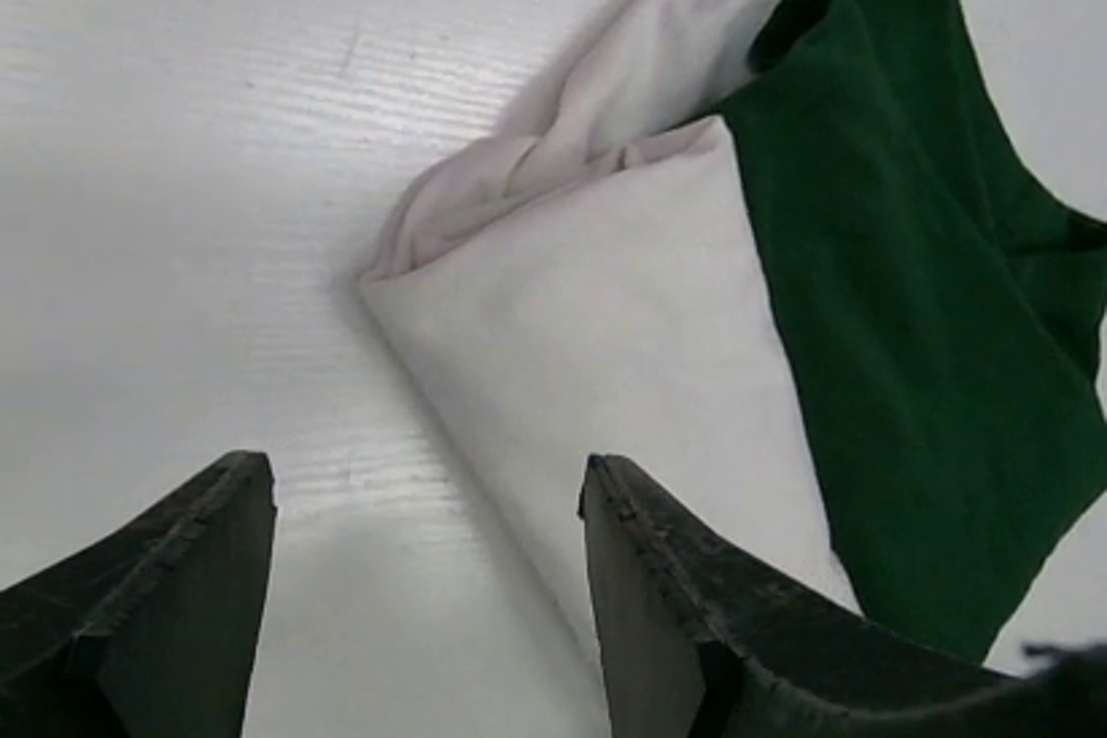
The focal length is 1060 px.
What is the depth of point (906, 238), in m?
0.349
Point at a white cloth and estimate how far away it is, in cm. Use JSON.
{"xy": [564, 286], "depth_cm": 27.5}
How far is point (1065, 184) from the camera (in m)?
0.412
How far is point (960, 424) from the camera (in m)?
0.383
